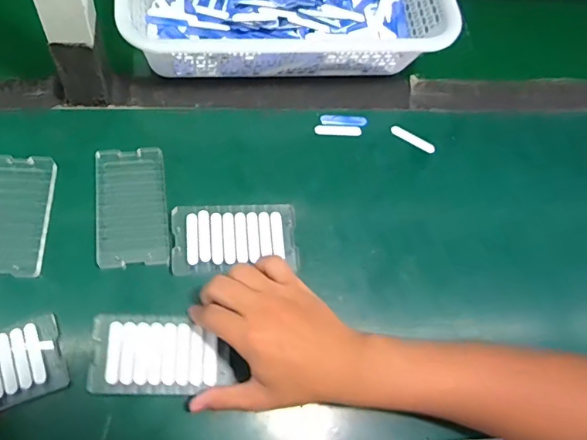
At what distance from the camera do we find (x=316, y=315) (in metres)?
0.377

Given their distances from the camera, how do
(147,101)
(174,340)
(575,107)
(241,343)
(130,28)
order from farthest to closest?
(575,107), (147,101), (130,28), (174,340), (241,343)

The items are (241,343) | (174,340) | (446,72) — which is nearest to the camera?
(241,343)

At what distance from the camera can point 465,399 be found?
38.2 cm

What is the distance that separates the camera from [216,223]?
17.72 inches

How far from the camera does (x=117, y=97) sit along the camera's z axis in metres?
0.488

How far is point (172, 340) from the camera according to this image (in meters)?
0.401

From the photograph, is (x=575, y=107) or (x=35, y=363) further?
(x=575, y=107)

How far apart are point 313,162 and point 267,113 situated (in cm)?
7.8

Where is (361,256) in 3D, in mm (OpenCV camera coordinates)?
(64, 37, 478)

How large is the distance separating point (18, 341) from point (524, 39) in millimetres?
946

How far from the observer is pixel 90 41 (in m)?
0.397

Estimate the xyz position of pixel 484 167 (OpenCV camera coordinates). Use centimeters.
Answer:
(21.1, -6.0, 56.6)

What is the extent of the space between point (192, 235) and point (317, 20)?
0.961 ft

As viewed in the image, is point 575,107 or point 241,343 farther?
point 575,107

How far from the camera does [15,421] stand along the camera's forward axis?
1.159ft

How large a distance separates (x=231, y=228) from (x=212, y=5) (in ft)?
0.953

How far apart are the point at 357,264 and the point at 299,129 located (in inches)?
6.44

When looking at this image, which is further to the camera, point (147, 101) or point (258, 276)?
point (147, 101)

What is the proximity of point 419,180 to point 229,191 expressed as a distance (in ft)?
0.688

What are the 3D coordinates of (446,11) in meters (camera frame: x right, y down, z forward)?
(0.161, -0.227, 0.537)

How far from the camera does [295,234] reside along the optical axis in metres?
0.468

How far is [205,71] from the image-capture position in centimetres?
50.7
